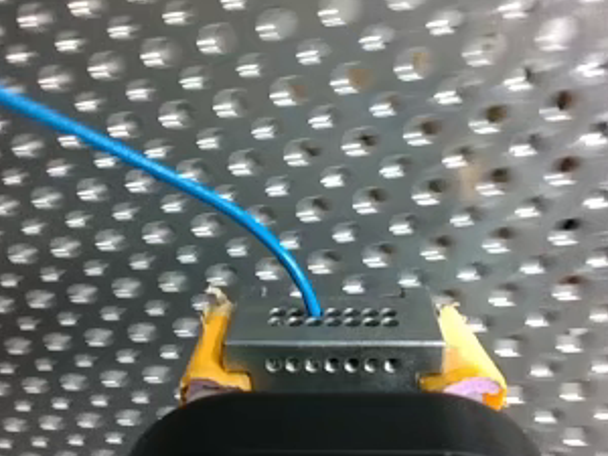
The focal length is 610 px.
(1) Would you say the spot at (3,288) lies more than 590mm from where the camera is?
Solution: No
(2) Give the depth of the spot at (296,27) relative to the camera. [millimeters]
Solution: 189mm
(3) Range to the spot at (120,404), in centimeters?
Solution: 26.2cm
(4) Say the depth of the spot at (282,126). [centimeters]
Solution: 20.1cm
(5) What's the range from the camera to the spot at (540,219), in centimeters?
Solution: 19.3cm
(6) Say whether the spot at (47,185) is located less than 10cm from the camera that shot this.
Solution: No
